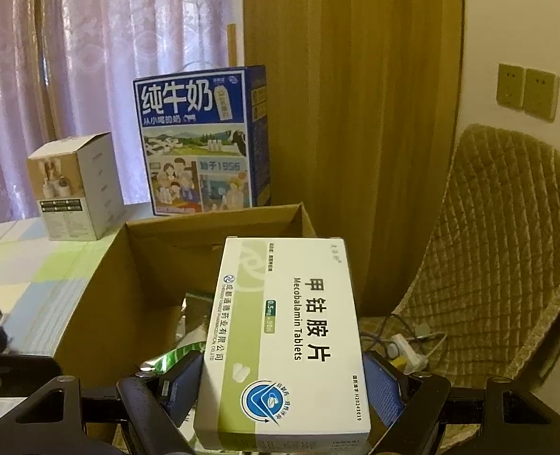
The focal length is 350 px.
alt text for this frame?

A gripper holds a box of tablets above an open cardboard box in a room.

Can you tell how far pixel (490, 403) is from the camera? Reply in plain English.

Close to 6.7 centimetres.

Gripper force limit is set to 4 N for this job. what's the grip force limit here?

4 N

Distance of the quilted tan chair seen at (514, 246) from the lens? Reply in plain English.

Maybe 53.6 centimetres.

Is pixel (458, 308) further away from the camera than pixel (123, 337)?

Yep.

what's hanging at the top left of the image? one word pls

Curtain

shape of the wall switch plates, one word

Square

